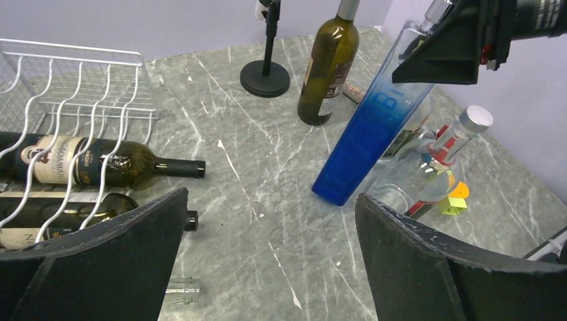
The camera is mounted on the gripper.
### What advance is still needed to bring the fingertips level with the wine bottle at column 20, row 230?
6.7 cm

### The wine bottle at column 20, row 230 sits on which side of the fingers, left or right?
Left

